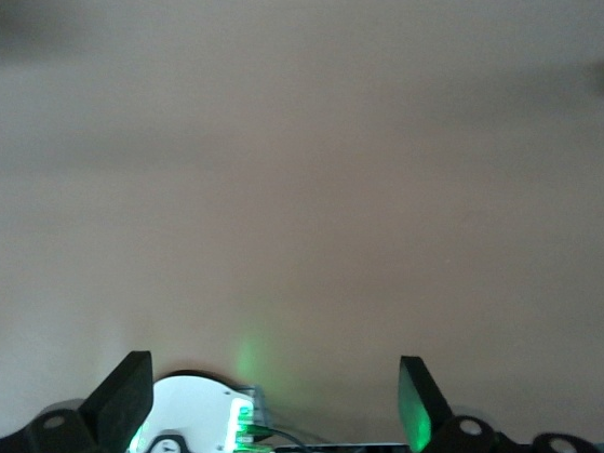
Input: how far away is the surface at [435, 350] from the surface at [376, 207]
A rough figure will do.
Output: Approximately 265 mm
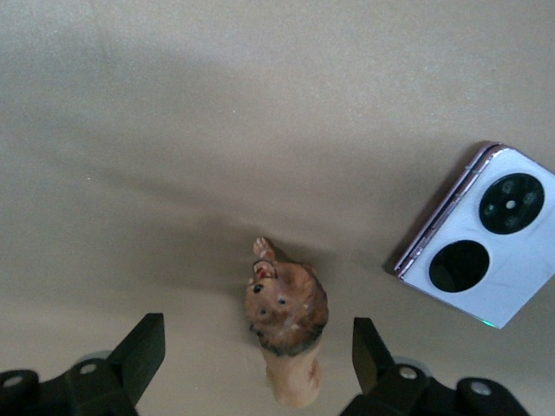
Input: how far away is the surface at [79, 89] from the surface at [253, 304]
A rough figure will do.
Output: Approximately 125 mm
